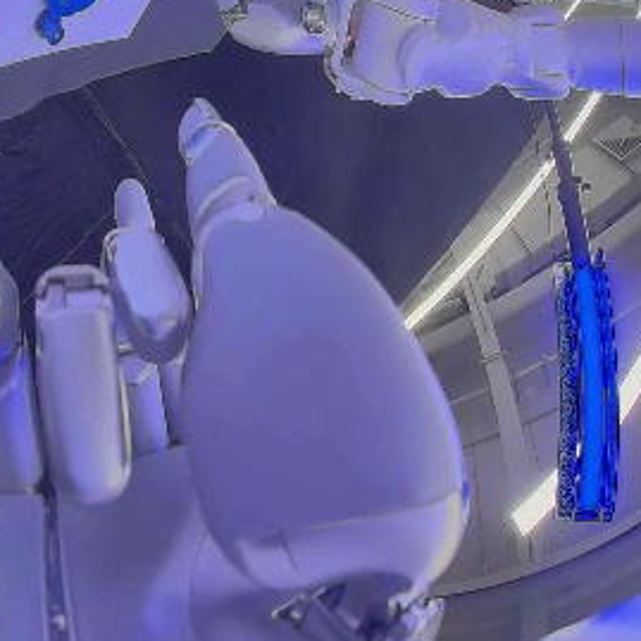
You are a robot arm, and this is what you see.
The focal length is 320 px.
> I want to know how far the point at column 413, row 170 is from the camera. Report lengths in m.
The point at column 413, row 170 sits about 1.12 metres away.
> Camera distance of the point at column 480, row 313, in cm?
It's about 274 centimetres away.
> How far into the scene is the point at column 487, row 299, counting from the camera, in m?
Around 3.07 metres.
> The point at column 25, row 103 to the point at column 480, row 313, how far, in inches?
About 121 inches, straight-line.
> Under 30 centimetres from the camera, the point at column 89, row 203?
no
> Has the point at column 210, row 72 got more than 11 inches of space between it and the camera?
yes
